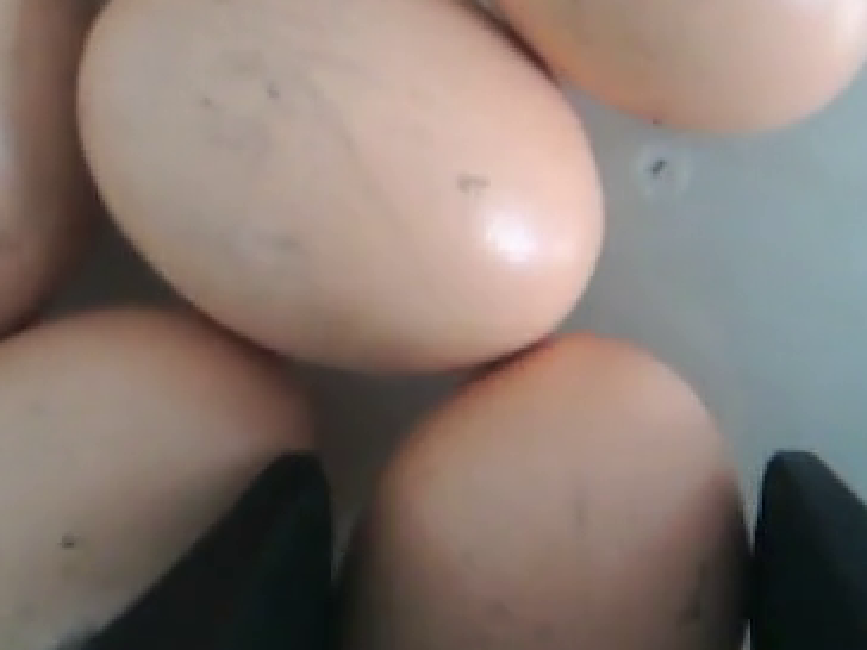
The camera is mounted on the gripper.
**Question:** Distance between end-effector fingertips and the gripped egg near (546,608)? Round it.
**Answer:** 2 centimeters.

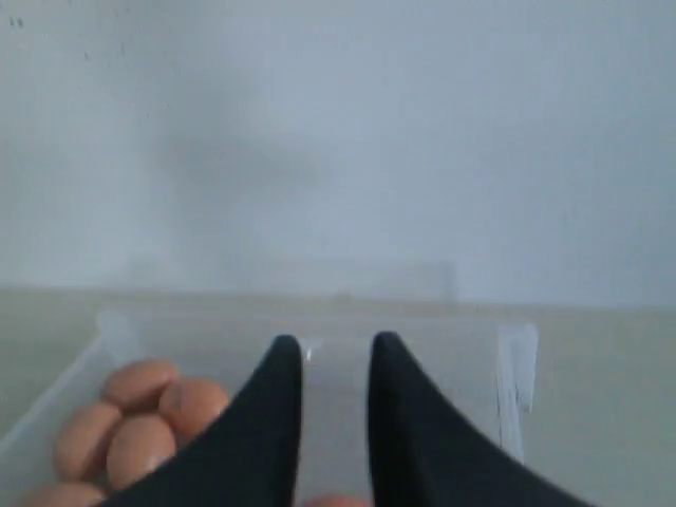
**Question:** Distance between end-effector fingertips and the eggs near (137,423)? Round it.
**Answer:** 28 centimeters.

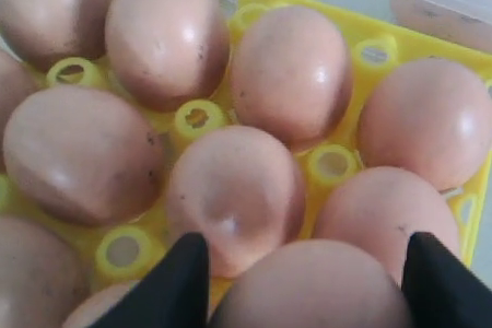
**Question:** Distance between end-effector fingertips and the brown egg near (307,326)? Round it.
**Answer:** 3 centimeters.

